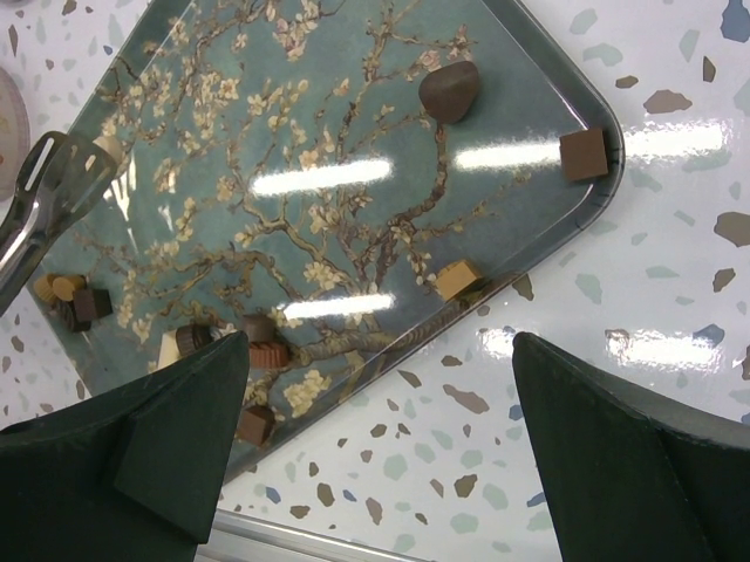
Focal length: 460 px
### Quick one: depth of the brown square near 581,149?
23.1 centimeters

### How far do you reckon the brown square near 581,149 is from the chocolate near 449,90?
7.5 centimeters

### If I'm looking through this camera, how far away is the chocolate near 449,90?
24.3 centimeters

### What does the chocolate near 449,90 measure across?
3.2 centimeters

